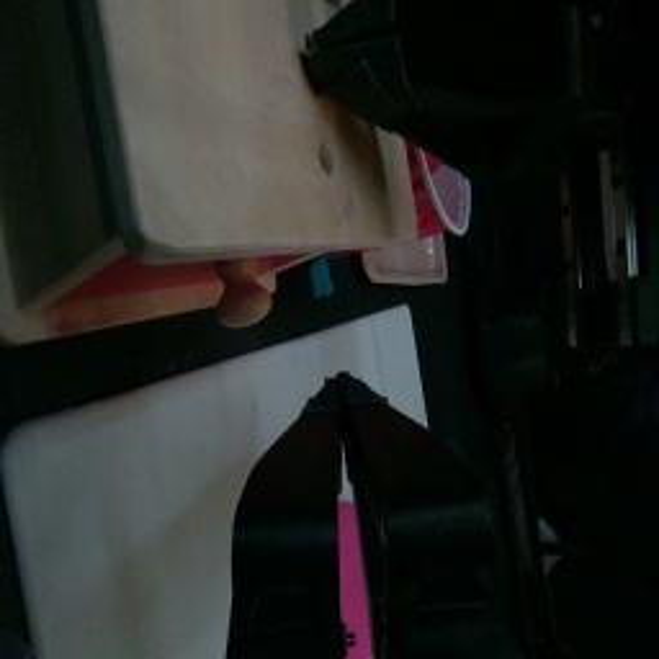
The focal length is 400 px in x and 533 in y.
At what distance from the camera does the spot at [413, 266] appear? around 38 cm
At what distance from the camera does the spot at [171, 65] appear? around 8 cm
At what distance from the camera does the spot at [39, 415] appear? around 13 cm
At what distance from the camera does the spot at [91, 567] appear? around 14 cm
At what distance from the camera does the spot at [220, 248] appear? around 9 cm
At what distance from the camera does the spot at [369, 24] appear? around 11 cm
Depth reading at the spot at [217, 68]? around 9 cm
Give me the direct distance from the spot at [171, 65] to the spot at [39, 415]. around 10 cm
